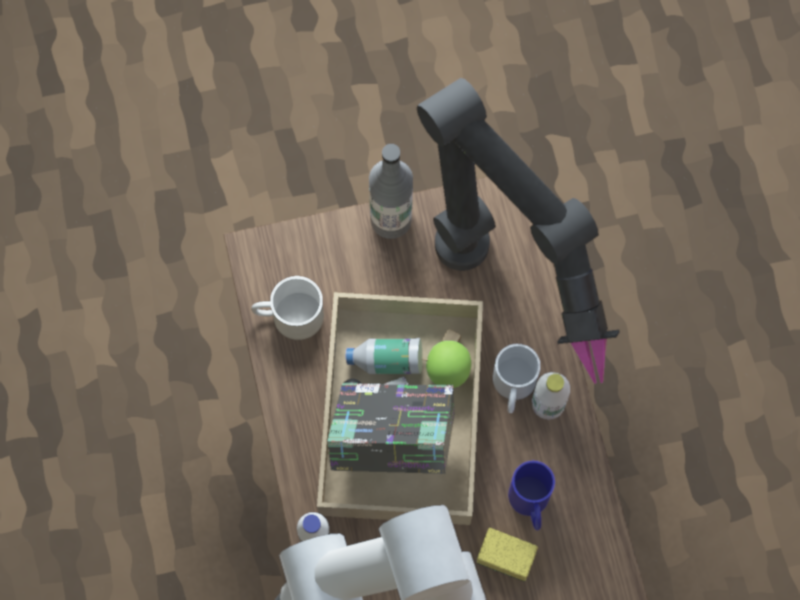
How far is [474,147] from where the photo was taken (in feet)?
8.762

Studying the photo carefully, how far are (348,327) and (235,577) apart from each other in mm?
772

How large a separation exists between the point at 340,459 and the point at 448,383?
260mm

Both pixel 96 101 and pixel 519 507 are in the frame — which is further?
pixel 96 101

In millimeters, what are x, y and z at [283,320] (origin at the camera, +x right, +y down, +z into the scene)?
(-202, 36, 2963)

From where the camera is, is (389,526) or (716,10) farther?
(716,10)

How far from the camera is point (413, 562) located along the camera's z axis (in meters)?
2.269

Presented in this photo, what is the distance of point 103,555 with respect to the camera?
3563 mm

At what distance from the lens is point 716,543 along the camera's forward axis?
3.578m

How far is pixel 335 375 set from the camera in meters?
3.014

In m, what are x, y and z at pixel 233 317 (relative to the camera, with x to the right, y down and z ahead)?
(-0.364, 0.038, 3.733)

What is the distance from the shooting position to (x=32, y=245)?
3.785 m

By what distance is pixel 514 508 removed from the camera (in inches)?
115.46

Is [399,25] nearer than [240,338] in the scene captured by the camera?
No

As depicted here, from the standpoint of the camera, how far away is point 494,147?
105.31 inches

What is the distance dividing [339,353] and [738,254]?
1.162 meters

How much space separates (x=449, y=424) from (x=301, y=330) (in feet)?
1.086
